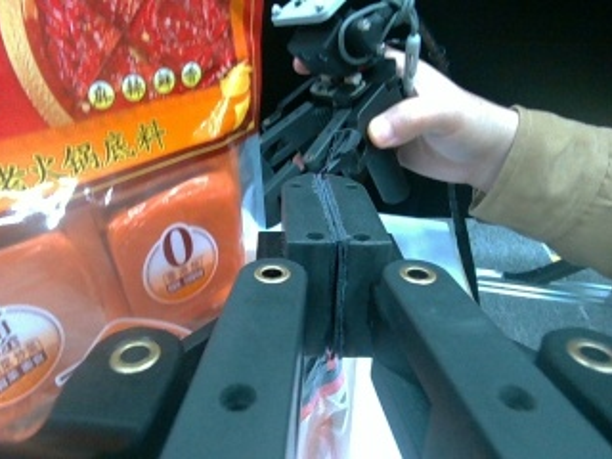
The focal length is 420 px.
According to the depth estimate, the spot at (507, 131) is 28.6 centimeters from the camera.
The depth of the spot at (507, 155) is 29.3 centimeters.
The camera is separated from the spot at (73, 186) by 13.9 centimeters.
